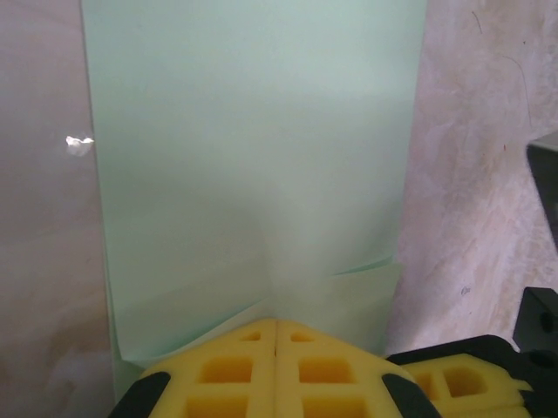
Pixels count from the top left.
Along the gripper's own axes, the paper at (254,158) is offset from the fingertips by 5 millimeters to the left, 48 millimeters up and 7 millimeters forward.
